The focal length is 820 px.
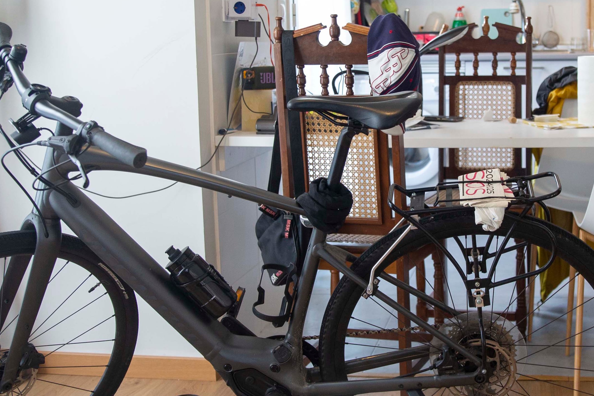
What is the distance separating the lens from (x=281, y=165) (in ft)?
7.55

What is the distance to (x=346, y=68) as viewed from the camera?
225cm

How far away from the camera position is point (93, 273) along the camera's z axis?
6.48ft

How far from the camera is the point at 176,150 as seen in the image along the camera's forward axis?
244 centimetres

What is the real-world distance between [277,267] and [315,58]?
67 cm

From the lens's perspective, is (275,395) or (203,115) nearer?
(275,395)

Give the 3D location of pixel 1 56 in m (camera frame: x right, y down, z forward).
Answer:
(-0.60, -0.29, 1.79)

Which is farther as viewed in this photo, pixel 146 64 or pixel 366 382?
pixel 146 64

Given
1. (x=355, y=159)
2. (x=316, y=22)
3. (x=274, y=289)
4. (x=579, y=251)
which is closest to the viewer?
(x=579, y=251)

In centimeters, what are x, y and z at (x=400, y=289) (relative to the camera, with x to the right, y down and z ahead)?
(22, 19, 175)

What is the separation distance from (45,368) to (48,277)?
0.88m

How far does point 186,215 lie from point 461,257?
96 centimetres

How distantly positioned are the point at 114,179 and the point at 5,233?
559 mm

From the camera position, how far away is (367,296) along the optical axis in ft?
5.60

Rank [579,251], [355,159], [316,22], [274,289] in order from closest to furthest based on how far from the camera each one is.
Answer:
[579,251], [355,159], [274,289], [316,22]

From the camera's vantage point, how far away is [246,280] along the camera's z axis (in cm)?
274

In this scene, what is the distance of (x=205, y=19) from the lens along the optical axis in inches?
95.5

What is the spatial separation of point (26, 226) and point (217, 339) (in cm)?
48

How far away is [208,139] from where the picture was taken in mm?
2468

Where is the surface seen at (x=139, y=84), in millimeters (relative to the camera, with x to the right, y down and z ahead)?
(-443, -330, 2445)

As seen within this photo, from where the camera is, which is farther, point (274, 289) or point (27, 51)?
point (274, 289)

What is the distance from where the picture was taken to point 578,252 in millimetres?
1674

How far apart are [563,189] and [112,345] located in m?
1.49
